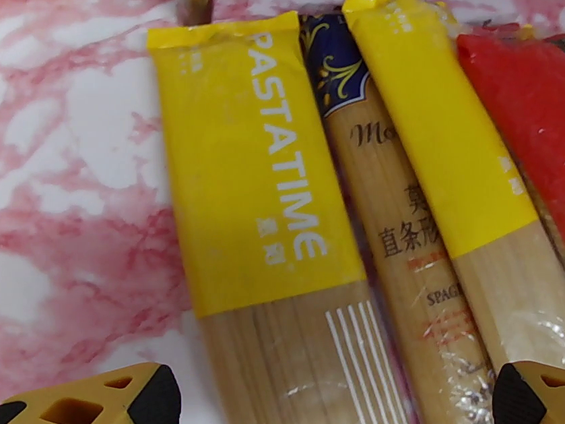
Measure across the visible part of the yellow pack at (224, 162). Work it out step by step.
Actual size ≈ 8.2 cm
Edges: (169, 175), (325, 140)
Size in pixels = √((325 - 169)² + (175 - 140)²) = 160 px
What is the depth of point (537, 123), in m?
0.22
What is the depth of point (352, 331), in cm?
19.9
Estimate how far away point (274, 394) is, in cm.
17.7
